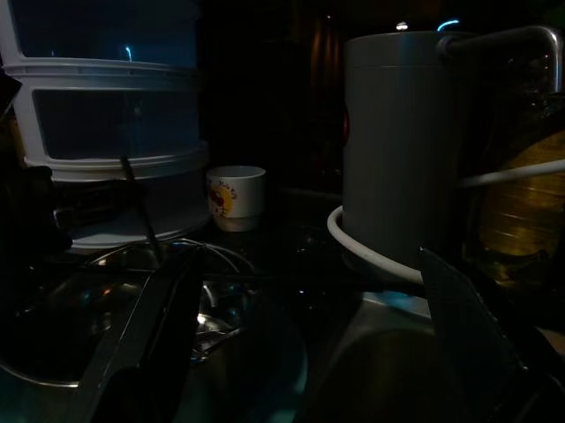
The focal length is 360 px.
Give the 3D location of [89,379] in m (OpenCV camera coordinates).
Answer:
(-0.034, 0.030, 0.062)

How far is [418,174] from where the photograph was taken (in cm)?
33.6

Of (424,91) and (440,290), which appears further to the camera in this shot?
(424,91)

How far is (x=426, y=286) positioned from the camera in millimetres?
103

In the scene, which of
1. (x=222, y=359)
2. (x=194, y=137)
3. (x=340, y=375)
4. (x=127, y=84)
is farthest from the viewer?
(x=194, y=137)

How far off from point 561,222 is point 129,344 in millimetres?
409

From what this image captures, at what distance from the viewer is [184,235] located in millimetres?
475

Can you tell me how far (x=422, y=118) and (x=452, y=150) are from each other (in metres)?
0.050

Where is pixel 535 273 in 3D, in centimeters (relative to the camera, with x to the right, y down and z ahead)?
(26.0, 7.0, 36.7)

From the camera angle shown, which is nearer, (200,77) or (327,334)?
(327,334)

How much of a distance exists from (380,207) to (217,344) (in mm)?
218

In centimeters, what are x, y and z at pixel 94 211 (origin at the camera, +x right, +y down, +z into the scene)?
(-13.2, 0.3, 25.1)

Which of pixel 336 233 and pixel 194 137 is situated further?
pixel 194 137

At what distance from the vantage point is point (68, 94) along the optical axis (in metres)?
0.431

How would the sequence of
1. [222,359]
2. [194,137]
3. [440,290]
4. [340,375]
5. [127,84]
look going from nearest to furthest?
[440,290], [222,359], [340,375], [127,84], [194,137]

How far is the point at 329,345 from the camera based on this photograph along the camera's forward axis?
33.2cm

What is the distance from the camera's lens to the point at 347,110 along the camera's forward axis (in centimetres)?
36.8

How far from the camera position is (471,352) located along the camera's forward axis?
0.257 ft

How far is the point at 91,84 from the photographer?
0.393m

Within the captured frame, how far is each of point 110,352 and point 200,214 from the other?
18.25 inches

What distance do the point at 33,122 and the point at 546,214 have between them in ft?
1.796

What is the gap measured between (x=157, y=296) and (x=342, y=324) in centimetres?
30.9

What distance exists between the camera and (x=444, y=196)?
359 millimetres
